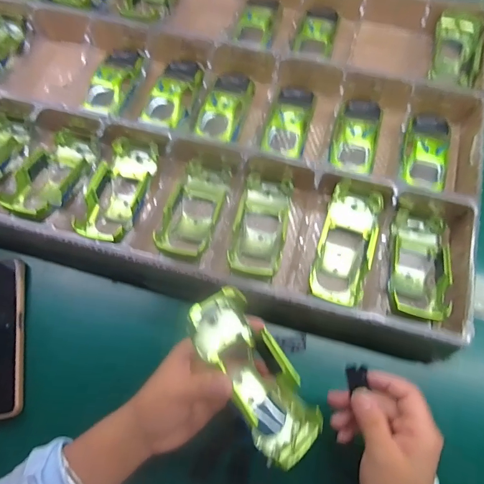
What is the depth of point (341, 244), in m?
0.358
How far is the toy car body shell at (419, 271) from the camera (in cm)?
37.0
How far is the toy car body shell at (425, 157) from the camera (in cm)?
41.4
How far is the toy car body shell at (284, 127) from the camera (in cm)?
42.4
